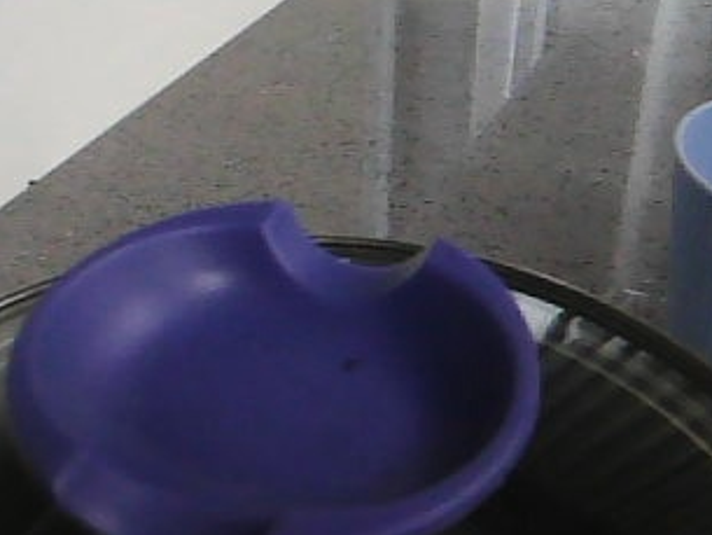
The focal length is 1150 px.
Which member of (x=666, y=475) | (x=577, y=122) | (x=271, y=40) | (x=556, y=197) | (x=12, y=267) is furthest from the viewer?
(x=271, y=40)

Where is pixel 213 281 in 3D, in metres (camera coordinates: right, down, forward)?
(-0.019, 0.002, 0.153)

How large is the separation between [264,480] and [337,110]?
17.86 inches

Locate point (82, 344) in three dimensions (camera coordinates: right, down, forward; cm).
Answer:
(-3.3, 0.9, 14.1)

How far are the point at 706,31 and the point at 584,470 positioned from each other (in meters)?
0.505

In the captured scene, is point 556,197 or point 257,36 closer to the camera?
point 556,197

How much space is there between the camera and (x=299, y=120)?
0.564 metres

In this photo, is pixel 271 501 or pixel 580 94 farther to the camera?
pixel 580 94

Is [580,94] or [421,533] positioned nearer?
[421,533]

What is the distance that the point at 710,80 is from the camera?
608 millimetres

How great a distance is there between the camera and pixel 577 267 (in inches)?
18.64

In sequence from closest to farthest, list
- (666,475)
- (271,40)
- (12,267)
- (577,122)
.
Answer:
(666,475), (12,267), (577,122), (271,40)

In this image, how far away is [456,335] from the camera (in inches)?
5.66

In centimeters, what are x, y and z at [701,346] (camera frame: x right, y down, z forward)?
(10.9, 2.5, 37.0)

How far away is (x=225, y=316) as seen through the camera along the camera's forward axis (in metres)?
0.152

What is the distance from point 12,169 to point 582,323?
345 millimetres

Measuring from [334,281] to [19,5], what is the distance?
36.7 centimetres

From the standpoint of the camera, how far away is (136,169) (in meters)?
0.520

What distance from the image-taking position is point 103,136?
0.545 m

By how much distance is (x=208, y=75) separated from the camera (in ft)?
1.960

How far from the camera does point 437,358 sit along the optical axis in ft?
0.471

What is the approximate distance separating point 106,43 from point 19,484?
1.243 feet

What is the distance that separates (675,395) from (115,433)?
0.110m
